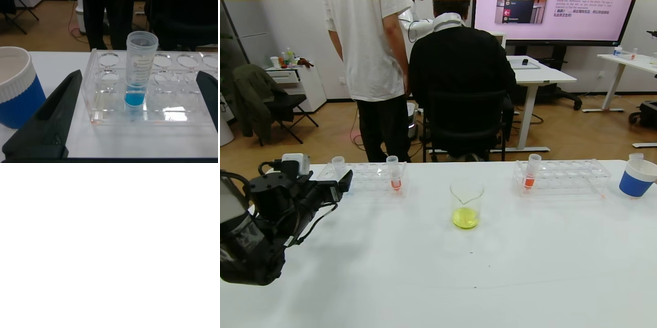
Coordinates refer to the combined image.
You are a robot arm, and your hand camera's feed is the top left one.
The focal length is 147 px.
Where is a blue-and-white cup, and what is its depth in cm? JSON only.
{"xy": [8, 86], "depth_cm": 14.0}
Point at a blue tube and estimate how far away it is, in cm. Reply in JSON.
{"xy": [140, 73], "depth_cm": 15.6}
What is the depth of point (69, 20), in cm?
210.5
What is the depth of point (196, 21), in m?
0.746
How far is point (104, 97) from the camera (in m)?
0.234
